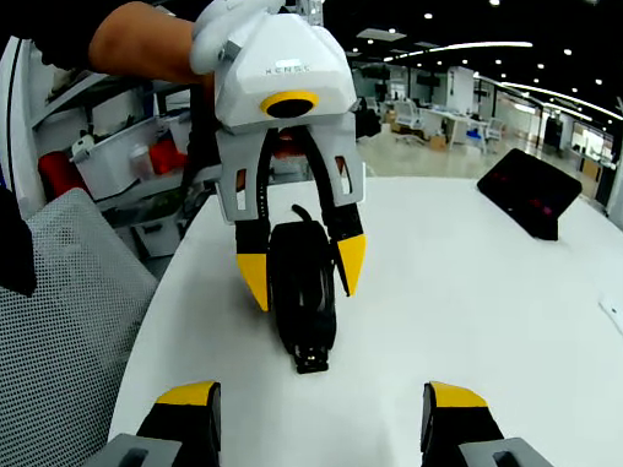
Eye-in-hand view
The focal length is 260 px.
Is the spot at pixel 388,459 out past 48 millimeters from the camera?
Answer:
yes
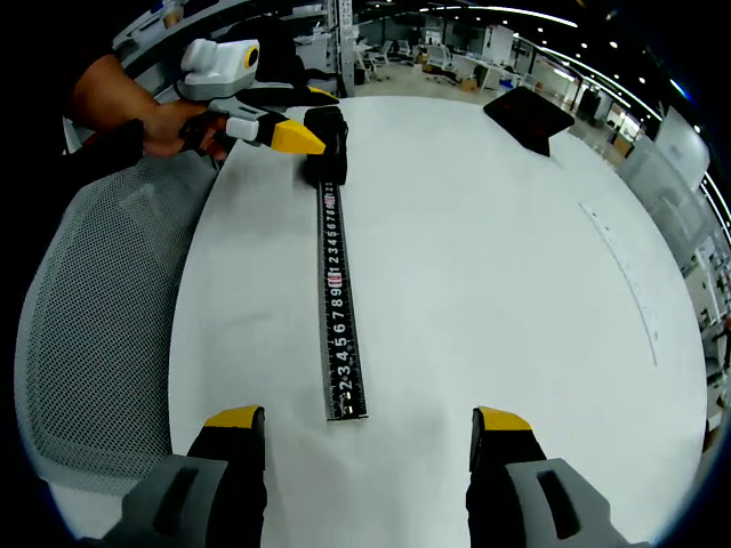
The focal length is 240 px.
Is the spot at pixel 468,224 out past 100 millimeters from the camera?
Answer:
yes
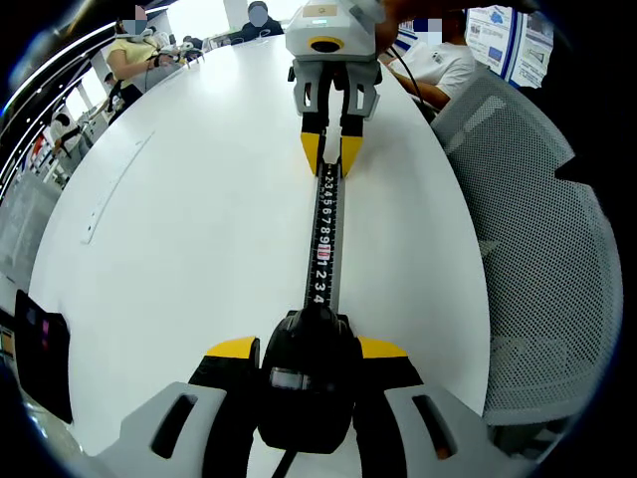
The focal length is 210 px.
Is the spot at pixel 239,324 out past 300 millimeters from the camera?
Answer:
no
